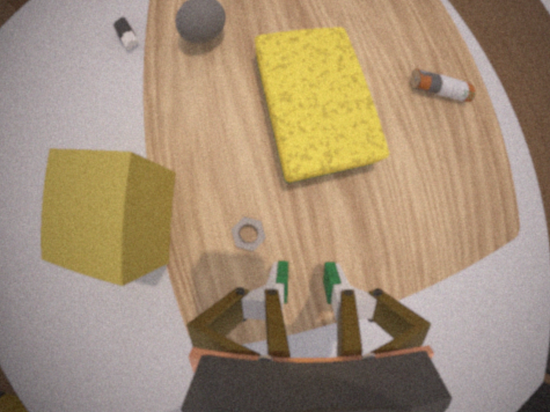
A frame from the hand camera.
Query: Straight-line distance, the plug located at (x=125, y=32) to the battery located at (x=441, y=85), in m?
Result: 0.276 metres
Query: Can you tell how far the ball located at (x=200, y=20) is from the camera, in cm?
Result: 13.5 centimetres
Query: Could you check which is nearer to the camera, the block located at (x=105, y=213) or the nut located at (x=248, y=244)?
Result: the block
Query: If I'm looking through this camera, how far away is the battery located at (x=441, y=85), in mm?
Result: 156 millimetres
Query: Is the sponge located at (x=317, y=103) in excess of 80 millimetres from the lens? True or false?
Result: true
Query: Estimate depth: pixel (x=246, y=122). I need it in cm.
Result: 16.8 centimetres
